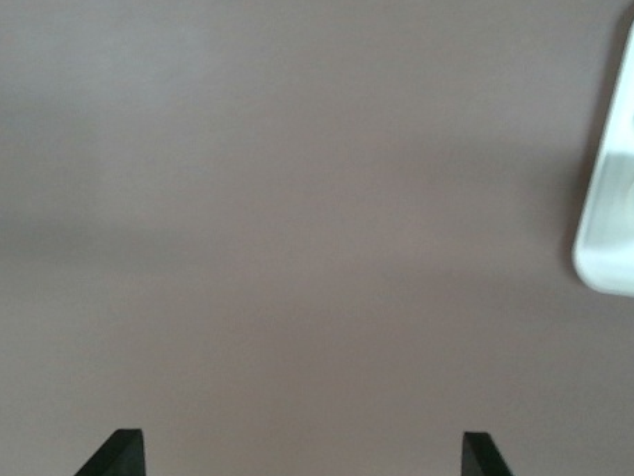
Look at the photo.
Input: Report the depth value at point 470,450. Give it in millimetres.
Output: 135
Input: What is the distance between the camera and point 344,103 (millimetres)?
Output: 404
Input: What's the spatial distance between point 577,341 and point 196,35 (millimetres)?
Output: 386
Input: Tell me how far into the scene point 32,426 sits, measured from the camera. Give it in millimetres.
Output: 484
Input: Less than 200mm from the camera: is that where point 196,35 is? (Y/N)
Output: N
Input: What's the depth to point 118,153 (millimetres)?
Output: 422
Input: i need the depth for point 510,244
Give it in millimetres.
Output: 422
